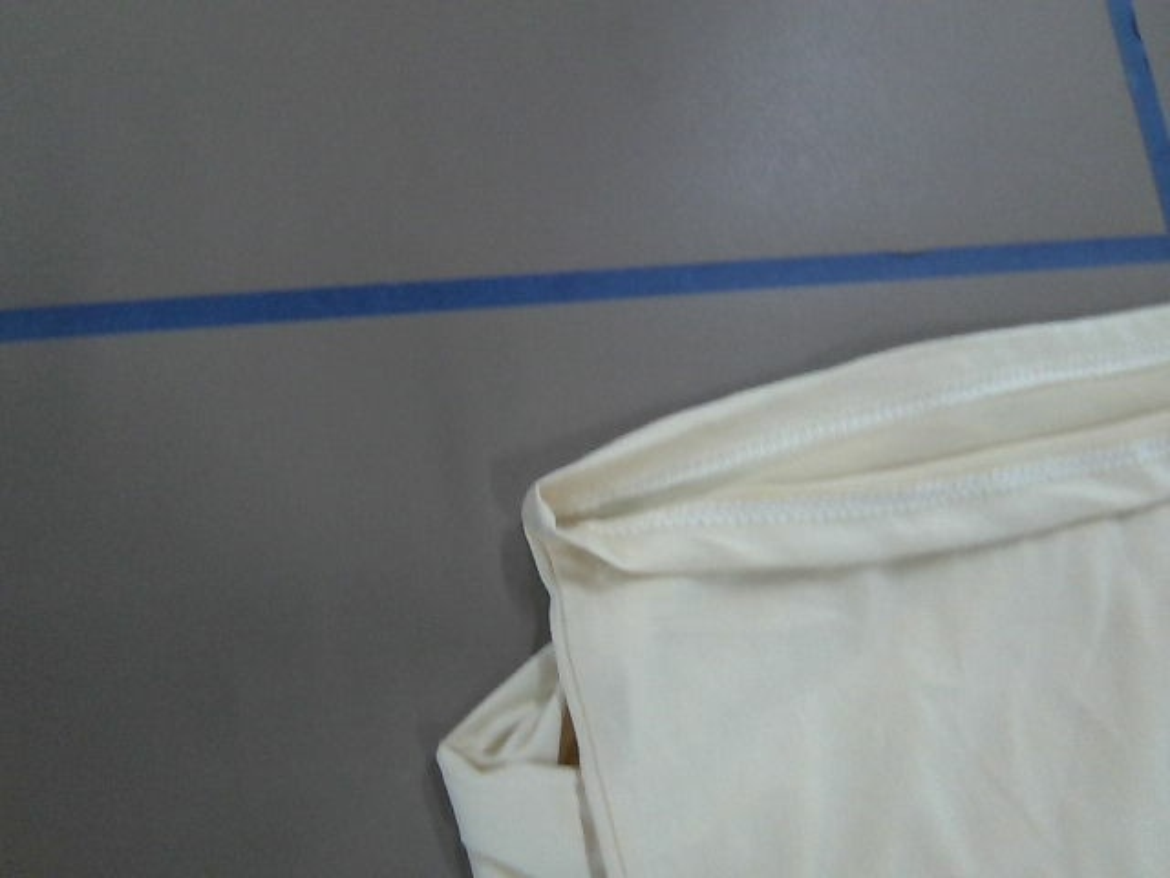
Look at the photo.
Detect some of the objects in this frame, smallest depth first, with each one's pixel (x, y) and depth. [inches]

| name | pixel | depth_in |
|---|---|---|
| white cloth shirt | [904, 611] | 9.4 |
| blue tape | [616, 284] | 10.1 |
| blue tape | [1141, 85] | 11.3 |

